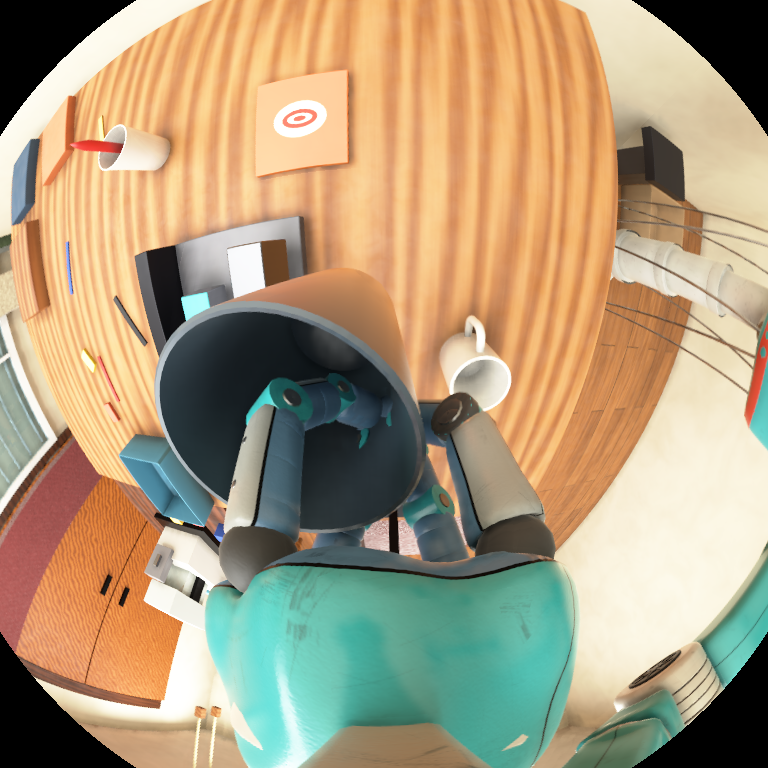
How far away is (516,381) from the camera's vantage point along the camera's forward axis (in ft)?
1.48

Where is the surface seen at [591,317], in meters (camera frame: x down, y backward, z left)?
(-0.119, -0.385, -0.371)

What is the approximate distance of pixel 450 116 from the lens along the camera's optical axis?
0.24 metres

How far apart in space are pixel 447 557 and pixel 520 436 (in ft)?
1.70

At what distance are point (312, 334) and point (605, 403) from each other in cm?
202.3

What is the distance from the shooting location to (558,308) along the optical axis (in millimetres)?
381

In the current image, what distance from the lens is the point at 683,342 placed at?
1.17m

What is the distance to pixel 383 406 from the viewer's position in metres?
0.11

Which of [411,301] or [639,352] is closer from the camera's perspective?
[411,301]

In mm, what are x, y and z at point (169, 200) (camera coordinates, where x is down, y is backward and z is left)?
(-295, -276, 345)

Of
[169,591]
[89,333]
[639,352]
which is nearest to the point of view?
[89,333]

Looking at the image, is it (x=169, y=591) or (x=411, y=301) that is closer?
(x=411, y=301)

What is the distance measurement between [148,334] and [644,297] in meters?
2.17

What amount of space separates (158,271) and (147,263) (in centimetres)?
2.5

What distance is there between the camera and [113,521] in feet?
4.08

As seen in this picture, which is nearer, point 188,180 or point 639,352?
point 188,180

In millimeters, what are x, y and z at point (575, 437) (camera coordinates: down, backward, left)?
(377, -1593, -1350)

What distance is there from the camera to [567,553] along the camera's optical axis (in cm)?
244.9

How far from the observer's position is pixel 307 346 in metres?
0.16

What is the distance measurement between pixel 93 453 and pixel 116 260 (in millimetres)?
834

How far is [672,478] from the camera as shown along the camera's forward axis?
1210 mm

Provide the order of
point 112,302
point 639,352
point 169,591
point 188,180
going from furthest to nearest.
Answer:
point 639,352 > point 169,591 > point 112,302 > point 188,180

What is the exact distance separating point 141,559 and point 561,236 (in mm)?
3231
